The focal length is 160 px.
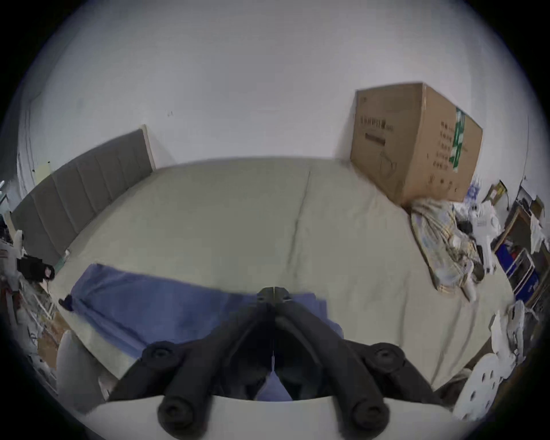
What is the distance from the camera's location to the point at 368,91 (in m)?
0.606

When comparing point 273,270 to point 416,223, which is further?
point 416,223

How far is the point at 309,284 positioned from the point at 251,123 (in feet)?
3.216

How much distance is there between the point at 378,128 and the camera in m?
0.609

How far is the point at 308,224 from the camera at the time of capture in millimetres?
439

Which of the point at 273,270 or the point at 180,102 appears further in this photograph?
the point at 180,102

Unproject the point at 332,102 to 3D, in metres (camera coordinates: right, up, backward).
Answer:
(0.358, 0.730, -0.798)

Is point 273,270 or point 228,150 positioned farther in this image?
point 228,150

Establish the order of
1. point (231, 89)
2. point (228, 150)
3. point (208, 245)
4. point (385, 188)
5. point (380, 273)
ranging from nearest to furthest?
point (380, 273) → point (208, 245) → point (385, 188) → point (231, 89) → point (228, 150)

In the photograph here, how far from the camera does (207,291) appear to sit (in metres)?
0.273

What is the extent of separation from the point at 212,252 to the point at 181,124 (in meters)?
1.041

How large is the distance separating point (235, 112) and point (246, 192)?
65.0 centimetres

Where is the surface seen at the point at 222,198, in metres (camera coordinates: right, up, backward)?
(-0.190, 0.080, -0.566)

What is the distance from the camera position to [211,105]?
82.3cm

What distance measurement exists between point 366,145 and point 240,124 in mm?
771

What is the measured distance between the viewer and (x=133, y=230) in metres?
0.419

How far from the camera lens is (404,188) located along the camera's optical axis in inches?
19.36

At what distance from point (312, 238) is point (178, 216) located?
16.87 inches

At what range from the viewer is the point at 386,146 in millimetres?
568

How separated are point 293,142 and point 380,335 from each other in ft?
3.433

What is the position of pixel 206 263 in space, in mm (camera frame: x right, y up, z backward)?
(-151, -96, -330)

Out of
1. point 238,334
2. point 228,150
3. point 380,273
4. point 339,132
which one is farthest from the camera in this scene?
point 228,150

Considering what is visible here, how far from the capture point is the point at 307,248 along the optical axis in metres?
0.367
